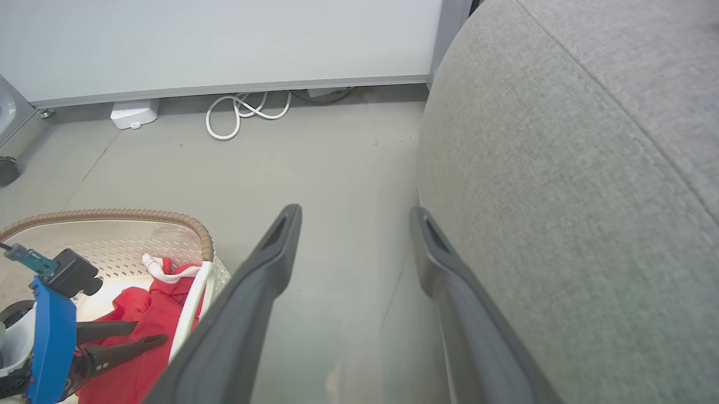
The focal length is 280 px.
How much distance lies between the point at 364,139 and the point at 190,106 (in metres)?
0.45

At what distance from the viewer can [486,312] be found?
6.5 cm

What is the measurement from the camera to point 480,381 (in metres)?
0.05

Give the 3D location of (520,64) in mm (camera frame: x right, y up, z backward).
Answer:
(101, 84, -166)

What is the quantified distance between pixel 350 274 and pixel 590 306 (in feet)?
1.13

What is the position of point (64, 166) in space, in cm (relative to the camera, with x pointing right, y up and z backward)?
(-64.4, 7.4, -57.3)

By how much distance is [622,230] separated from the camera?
0.10 m

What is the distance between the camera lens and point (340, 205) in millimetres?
499

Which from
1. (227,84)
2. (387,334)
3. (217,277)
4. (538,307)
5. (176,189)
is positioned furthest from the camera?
(227,84)

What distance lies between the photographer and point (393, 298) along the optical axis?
0.40 metres

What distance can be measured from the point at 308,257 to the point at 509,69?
0.37m

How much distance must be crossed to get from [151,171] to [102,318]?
31.6cm

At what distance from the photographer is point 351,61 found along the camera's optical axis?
0.56 meters

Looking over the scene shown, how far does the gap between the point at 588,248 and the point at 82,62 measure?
83.1cm

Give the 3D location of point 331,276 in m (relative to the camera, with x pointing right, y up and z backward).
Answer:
(-0.039, -0.119, -0.421)

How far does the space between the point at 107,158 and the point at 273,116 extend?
372 mm

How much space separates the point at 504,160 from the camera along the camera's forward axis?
160mm

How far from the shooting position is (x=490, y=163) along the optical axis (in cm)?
17.2

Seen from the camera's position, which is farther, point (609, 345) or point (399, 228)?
point (399, 228)

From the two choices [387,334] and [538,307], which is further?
[387,334]

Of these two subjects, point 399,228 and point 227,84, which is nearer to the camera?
point 399,228

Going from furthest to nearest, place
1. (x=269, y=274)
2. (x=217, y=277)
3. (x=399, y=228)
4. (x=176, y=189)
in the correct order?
(x=176, y=189) > (x=399, y=228) > (x=217, y=277) > (x=269, y=274)

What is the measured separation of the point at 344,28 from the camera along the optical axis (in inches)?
20.10
